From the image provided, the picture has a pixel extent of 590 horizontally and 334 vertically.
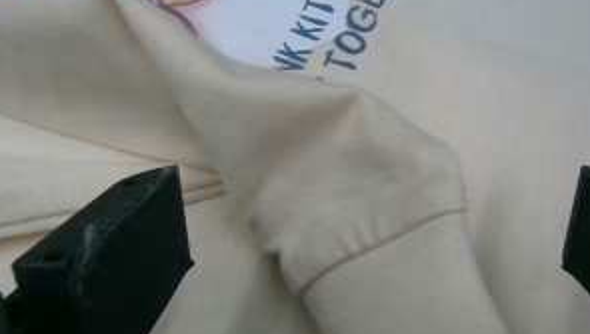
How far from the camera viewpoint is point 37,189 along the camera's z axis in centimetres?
11.8

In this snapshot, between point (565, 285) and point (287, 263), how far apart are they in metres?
0.08

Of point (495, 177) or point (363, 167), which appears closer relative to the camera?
point (363, 167)

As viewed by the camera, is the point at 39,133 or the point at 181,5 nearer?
the point at 39,133

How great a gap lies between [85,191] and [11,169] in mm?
23

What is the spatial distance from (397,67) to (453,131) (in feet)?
0.10

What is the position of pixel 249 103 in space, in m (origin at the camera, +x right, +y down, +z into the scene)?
(-0.010, -0.015, 0.104)

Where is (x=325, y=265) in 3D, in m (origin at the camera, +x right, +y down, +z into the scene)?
(0.007, 0.022, 0.096)

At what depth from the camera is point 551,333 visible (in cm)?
10.6

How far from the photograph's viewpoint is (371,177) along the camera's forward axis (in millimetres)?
102

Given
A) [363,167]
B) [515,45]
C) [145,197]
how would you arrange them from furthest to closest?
1. [515,45]
2. [363,167]
3. [145,197]

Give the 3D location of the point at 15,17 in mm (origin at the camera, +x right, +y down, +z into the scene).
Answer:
(-73, -39, 123)

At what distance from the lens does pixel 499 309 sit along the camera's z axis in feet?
0.36

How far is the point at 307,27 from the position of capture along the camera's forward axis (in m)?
0.16

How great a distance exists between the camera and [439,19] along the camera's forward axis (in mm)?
156

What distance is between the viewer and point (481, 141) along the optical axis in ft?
0.44

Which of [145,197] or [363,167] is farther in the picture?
[363,167]

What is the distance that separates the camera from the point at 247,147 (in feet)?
0.35

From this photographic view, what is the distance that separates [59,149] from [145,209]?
0.07 metres

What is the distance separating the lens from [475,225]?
12.1 centimetres

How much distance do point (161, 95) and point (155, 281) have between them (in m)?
0.06

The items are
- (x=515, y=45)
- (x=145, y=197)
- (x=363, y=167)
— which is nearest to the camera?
(x=145, y=197)

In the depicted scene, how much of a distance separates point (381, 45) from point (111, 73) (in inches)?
3.43
